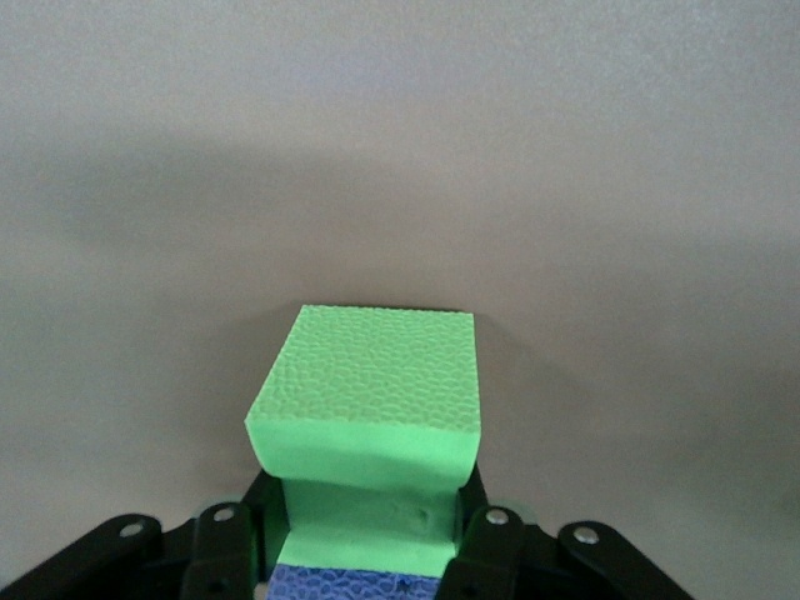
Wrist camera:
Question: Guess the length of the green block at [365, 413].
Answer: Based on the photo, the length of the green block at [365, 413] is estimated at 7.8cm.

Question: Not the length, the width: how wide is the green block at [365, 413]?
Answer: Width-wise, the green block at [365, 413] comes in at 5.5cm.

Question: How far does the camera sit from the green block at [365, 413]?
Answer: The z-distance from the camera to the green block at [365, 413] is 11.6cm.

